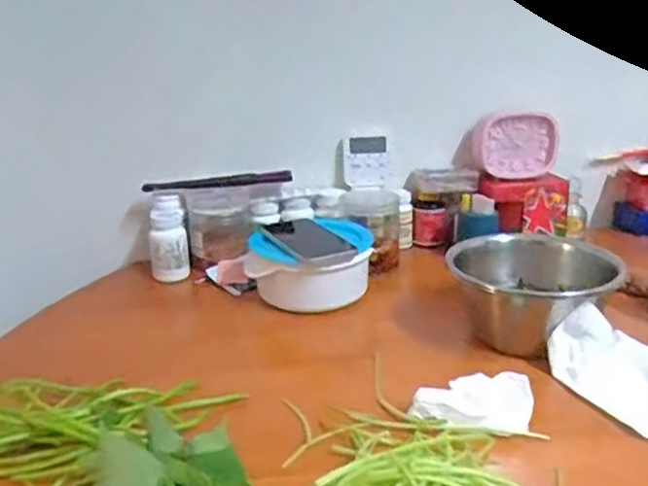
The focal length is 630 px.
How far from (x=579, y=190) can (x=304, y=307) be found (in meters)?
0.517

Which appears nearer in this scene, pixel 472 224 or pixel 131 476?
pixel 131 476

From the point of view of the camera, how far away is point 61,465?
1.615 ft

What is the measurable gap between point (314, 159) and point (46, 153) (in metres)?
0.537

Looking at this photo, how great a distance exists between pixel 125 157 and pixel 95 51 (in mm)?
202

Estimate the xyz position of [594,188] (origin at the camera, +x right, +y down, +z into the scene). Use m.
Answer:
(0.440, -0.090, 1.031)

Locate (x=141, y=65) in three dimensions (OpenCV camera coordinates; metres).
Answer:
(-0.249, -0.242, 0.863)

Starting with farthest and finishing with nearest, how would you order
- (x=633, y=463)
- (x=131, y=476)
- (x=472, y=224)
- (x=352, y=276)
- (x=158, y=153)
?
(x=158, y=153) > (x=472, y=224) > (x=352, y=276) > (x=633, y=463) > (x=131, y=476)

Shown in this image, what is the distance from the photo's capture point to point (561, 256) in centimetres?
68.8

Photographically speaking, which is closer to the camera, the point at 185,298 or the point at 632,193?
the point at 185,298

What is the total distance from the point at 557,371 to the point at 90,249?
71.2cm

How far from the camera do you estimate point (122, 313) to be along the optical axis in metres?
0.837

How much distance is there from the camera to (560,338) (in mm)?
603

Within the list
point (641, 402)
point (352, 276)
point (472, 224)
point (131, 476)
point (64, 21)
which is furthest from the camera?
point (472, 224)

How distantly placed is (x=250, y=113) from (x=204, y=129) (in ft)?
0.313

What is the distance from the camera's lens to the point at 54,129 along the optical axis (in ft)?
2.553

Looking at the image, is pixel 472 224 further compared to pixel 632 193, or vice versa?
pixel 632 193

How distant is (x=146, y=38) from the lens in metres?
0.843

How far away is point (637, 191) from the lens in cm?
102.8

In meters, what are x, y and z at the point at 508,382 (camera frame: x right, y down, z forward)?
(0.156, 0.118, 0.534)

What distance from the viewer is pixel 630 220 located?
1.042 meters

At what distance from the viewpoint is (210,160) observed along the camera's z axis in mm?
1084

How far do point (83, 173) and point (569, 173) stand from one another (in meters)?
0.753
